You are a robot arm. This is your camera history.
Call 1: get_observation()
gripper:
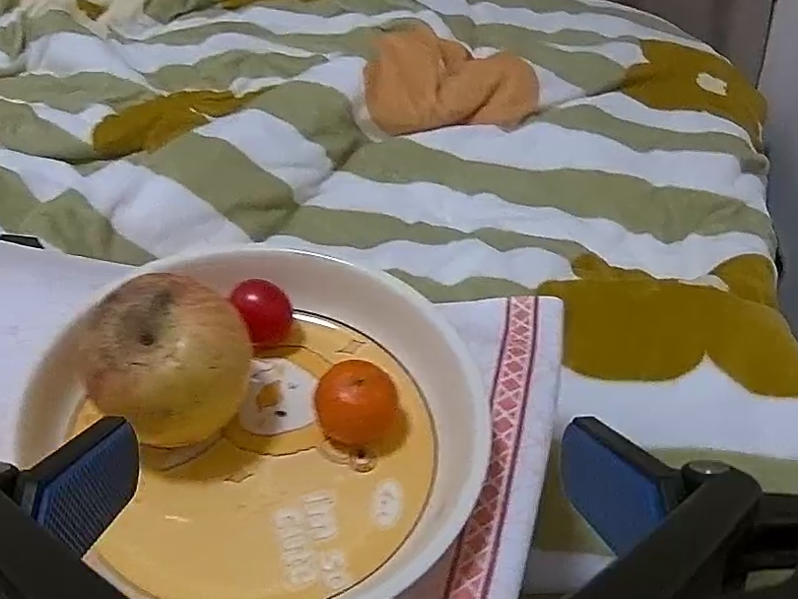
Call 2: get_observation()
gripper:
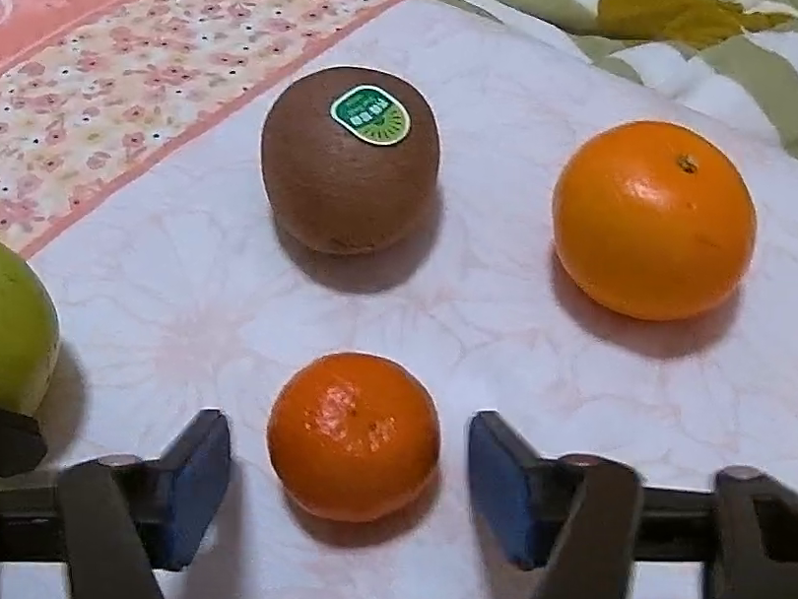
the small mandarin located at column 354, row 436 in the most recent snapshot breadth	3.7 centimetres
